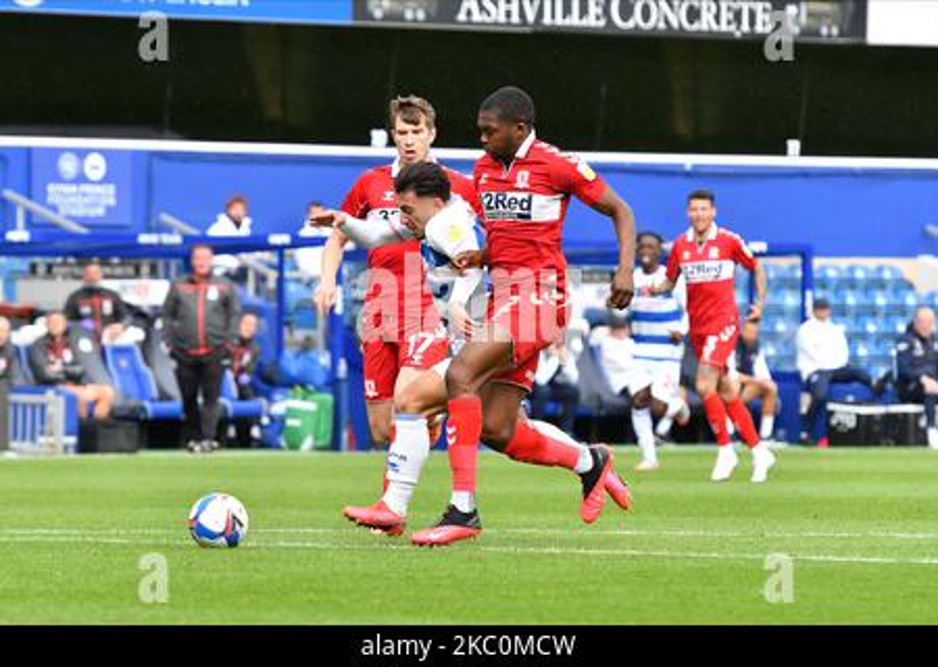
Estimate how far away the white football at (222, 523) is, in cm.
1207.8
